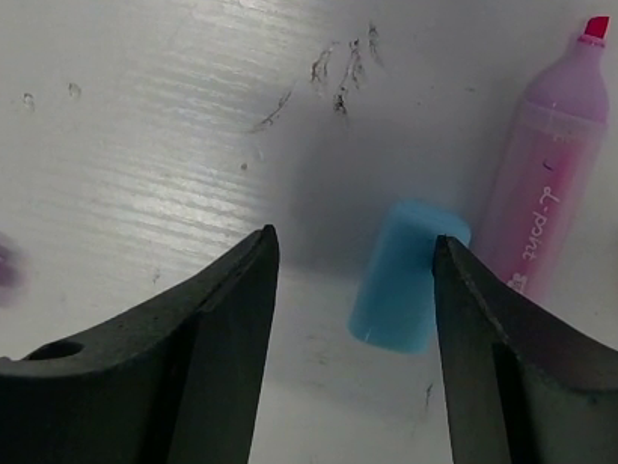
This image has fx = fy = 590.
**How far are the fingers' ends from the blue cap at x=404, y=294? I need it in centimeters. Format: JSON**
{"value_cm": 2.2}

**Does the pink pen at x=547, y=175 appear on the left or right relative to the tool tip? Format: JSON**
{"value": "right"}

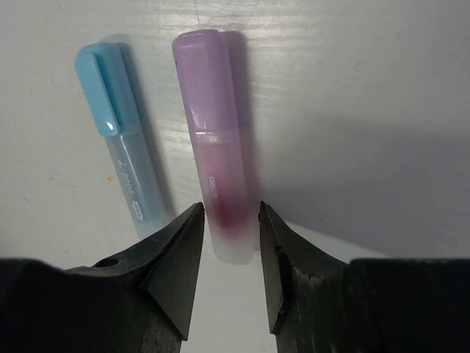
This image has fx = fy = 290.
**How far are the fingers' ends from the blue pen at x=125, y=147? I need it in centimeters. Format: JSON**
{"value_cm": 6.5}

